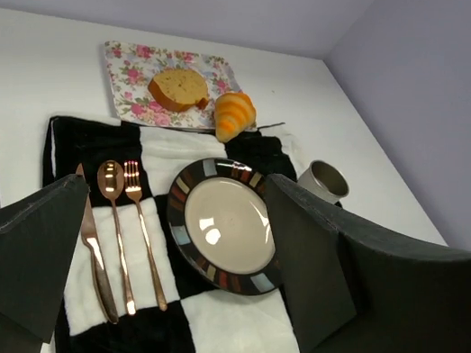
Comparing how far the black-and-white checked placemat at (x=212, y=320) and the orange-golden croissant at (x=235, y=114) are from the camera, the farther is the orange-golden croissant.
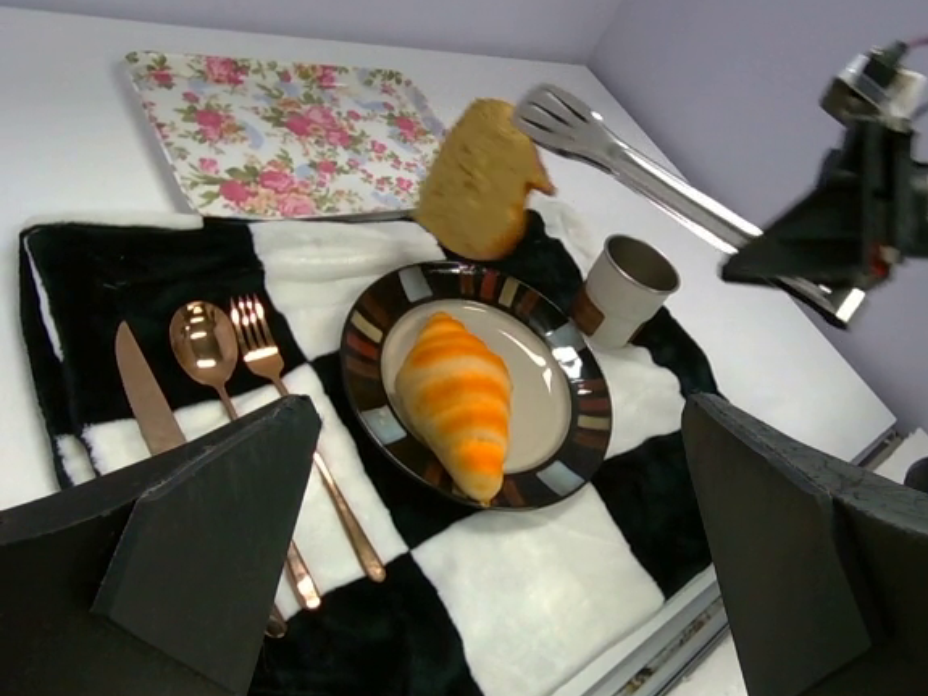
Comparing how far the dark-rimmed plate at (x=560, y=422) and the black-and-white checked placemat at (x=496, y=604) are from the camera, the farther is the dark-rimmed plate.
